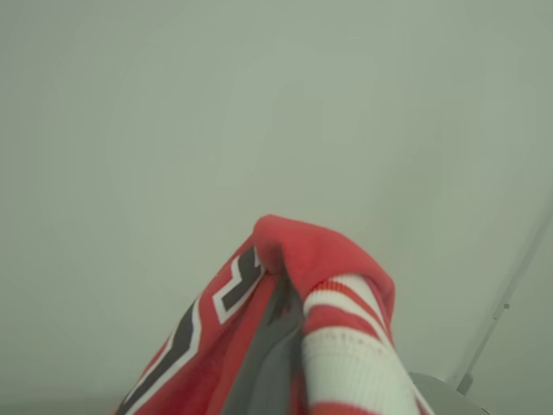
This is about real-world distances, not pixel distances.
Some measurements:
d(the spot at pixel (x=165, y=168), the spot at pixel (x=20, y=14)): 18.9 centimetres
Euclidean distance the spot at pixel (x=282, y=103) to the spot at pixel (x=183, y=206): 18.6 centimetres
depth of the spot at pixel (x=134, y=308): 46.7 centimetres
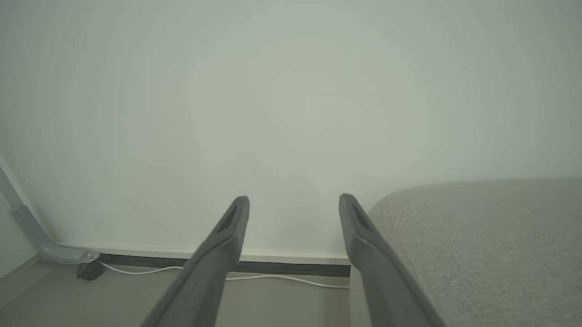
d(the caster near (x=86, y=270), the plain wall near (x=291, y=91)): 78.5 centimetres
Euclidean distance the spot at pixel (x=77, y=291) to the spot at pixel (x=418, y=29): 103.5 centimetres
depth of the caster near (x=86, y=270): 65.0 centimetres
